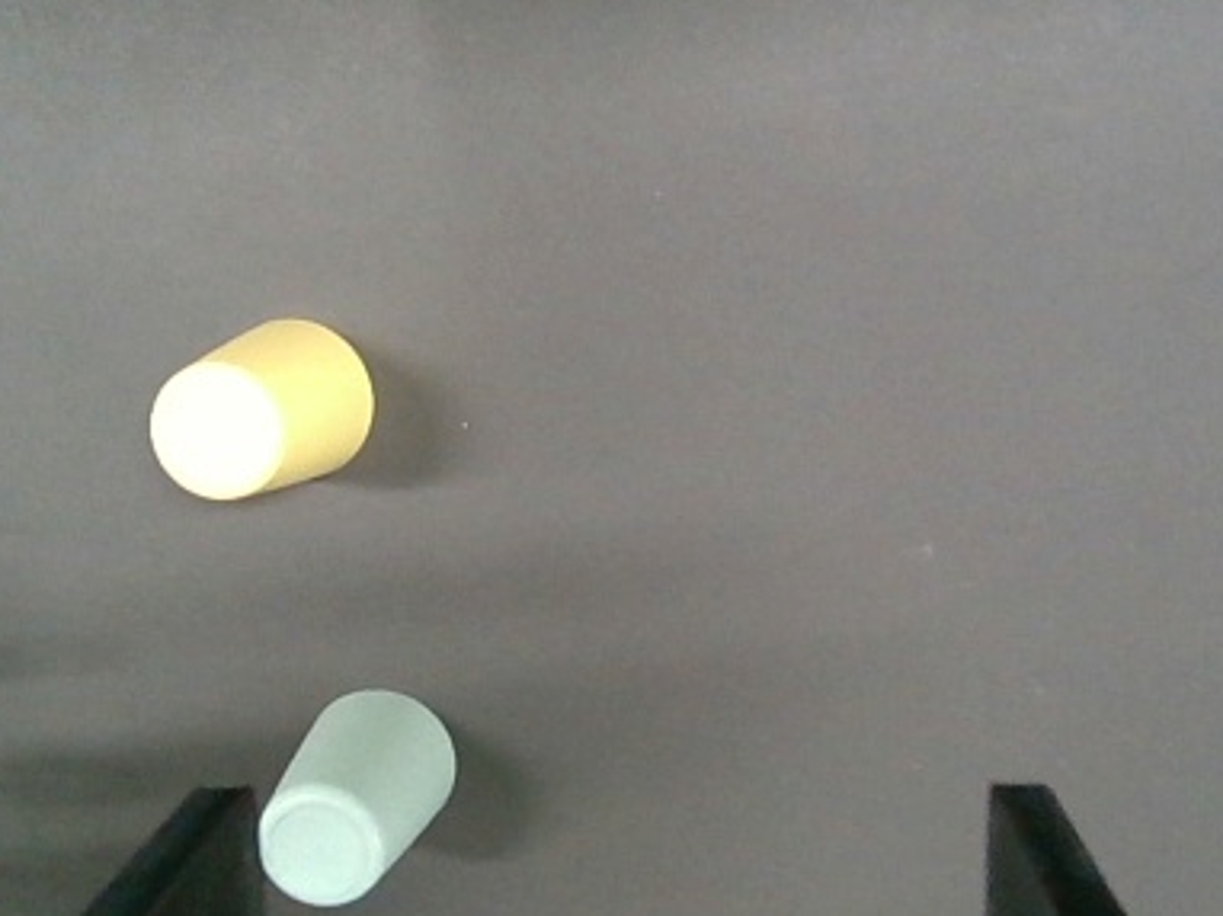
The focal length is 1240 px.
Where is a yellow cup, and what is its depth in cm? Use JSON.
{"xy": [270, 411], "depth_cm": 50.1}
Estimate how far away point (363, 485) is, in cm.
58.9
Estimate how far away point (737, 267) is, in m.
0.56
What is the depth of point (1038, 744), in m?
0.58
